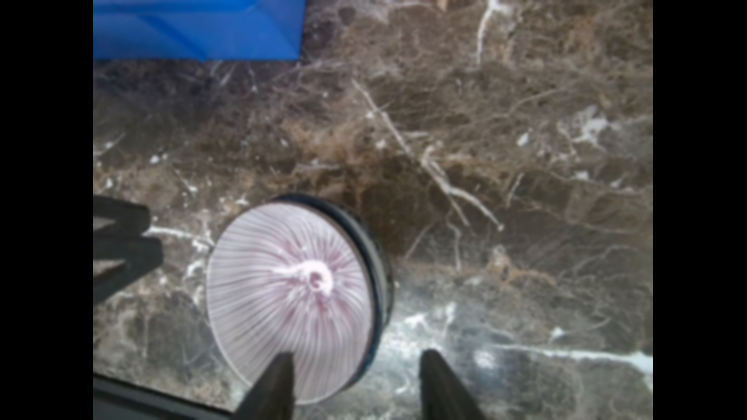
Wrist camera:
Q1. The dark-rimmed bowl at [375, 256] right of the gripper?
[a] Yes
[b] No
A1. a

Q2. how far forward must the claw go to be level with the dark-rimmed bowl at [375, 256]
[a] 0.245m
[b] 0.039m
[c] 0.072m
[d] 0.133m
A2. c

